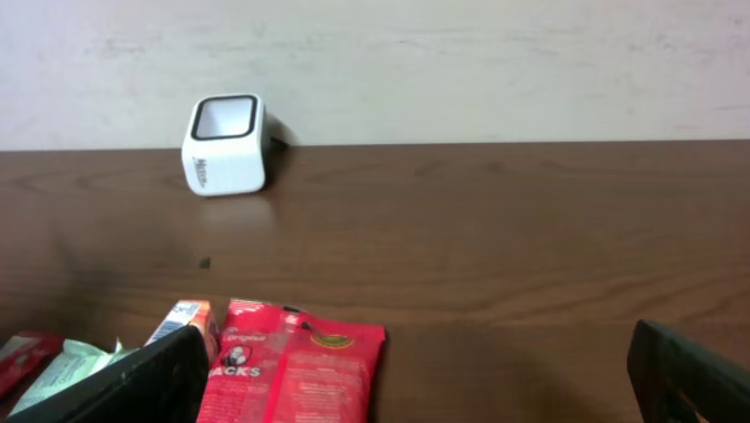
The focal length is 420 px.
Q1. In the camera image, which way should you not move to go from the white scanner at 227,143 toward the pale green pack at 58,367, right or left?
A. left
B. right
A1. B

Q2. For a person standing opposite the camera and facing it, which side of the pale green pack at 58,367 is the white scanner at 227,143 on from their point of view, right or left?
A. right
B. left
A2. B

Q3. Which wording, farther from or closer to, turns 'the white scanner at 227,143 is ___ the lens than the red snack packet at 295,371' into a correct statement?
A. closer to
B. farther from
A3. B

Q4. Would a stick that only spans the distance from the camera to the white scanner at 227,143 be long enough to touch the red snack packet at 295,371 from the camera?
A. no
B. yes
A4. B

